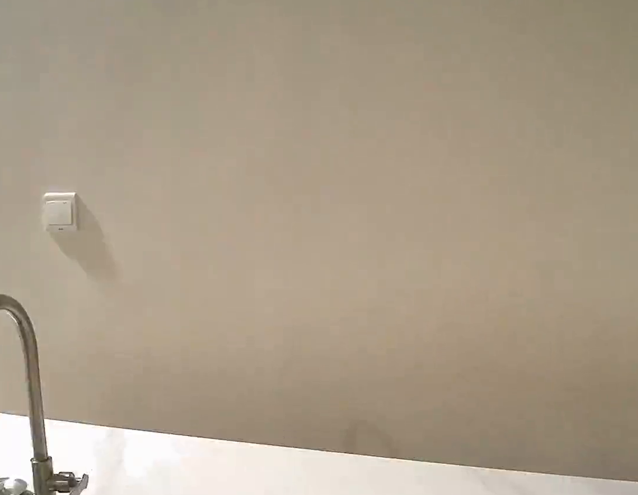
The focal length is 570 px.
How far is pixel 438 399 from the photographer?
1099 millimetres

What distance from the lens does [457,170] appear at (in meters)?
1.07

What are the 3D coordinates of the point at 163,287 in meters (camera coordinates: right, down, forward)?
(-0.331, 0.077, 1.228)

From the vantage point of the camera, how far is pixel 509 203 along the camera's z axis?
1.05m

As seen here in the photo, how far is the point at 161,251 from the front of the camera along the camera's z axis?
4.016 feet

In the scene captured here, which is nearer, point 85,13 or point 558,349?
point 558,349

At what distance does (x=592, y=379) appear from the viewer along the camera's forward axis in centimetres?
102.1

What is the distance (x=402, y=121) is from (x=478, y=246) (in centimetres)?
27.0

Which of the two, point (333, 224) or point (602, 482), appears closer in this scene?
point (602, 482)

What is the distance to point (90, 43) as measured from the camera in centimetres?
123.6

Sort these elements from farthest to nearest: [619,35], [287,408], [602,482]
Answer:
[287,408] > [619,35] > [602,482]

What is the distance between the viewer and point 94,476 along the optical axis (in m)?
0.80

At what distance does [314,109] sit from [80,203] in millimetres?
544

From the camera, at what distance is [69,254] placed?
1.28 metres

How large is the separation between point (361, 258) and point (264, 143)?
0.959 feet

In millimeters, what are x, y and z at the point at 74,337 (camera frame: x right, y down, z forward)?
(-558, 190, 1291)

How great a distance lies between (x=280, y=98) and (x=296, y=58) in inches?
3.12

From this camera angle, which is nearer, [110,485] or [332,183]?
[110,485]

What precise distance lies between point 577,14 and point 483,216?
1.284 feet

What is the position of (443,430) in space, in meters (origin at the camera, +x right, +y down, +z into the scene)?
(0.251, 0.360, 1.098)

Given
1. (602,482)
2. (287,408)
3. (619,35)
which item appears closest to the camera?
(602,482)

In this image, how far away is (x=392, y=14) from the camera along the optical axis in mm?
1089

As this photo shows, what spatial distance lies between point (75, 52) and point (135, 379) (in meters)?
0.70
